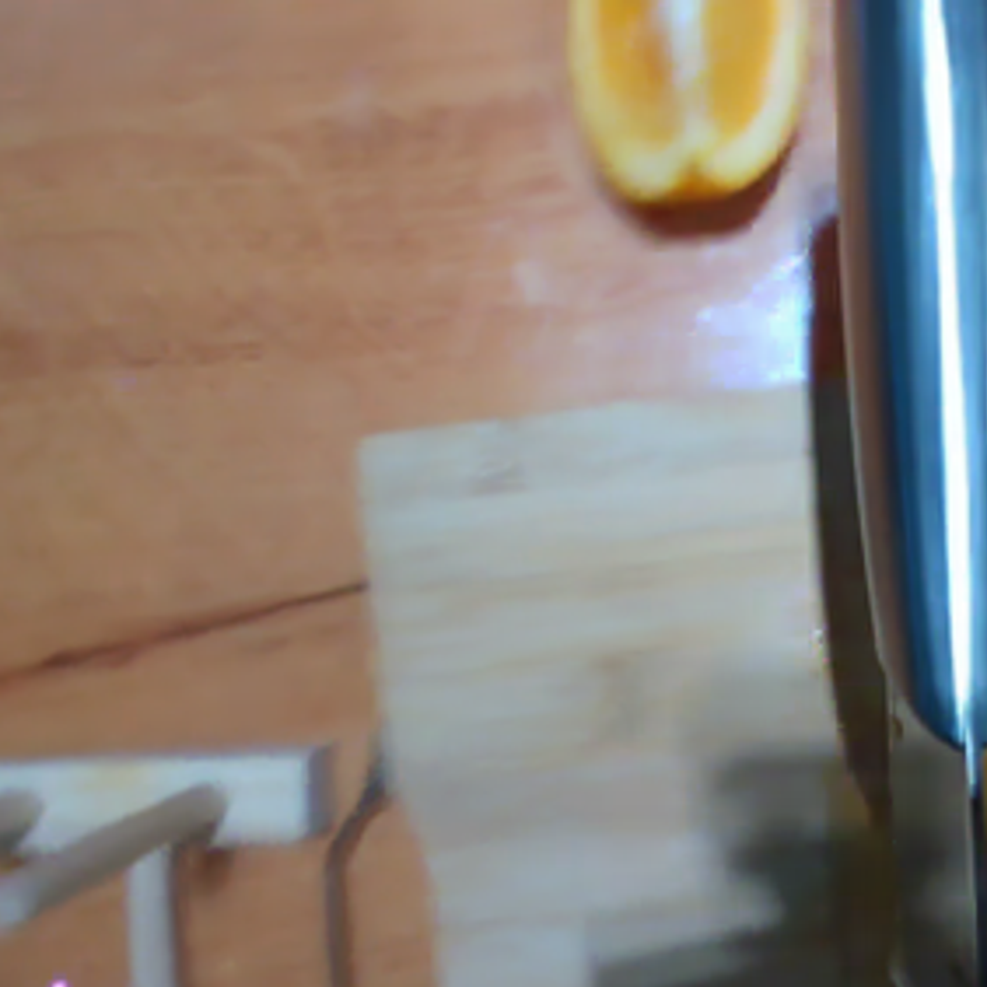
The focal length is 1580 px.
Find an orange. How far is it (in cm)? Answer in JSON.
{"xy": [687, 68], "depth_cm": 32.2}
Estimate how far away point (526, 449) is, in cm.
34.9
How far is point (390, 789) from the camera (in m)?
0.368
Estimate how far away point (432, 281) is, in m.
0.364
